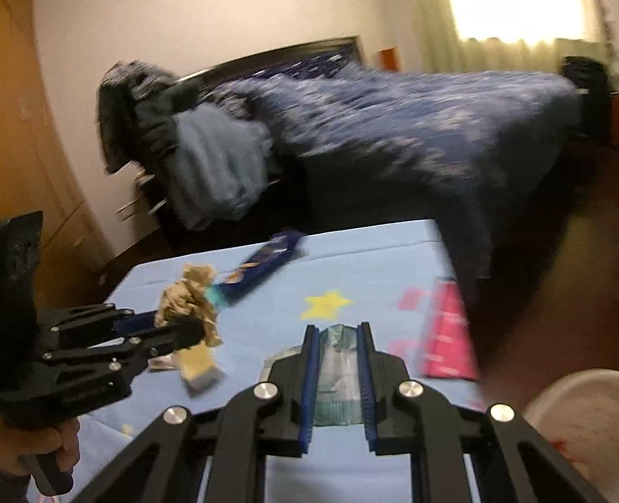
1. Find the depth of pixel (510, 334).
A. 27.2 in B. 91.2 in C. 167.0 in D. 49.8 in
A. 27.2 in
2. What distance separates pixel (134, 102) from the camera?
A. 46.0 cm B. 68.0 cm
B. 68.0 cm
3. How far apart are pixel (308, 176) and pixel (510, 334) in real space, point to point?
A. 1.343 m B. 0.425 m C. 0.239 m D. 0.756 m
D. 0.756 m
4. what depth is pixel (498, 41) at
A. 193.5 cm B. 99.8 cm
A. 193.5 cm
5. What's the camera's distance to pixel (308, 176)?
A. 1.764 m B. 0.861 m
B. 0.861 m
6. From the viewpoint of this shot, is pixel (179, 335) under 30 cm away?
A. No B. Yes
B. Yes
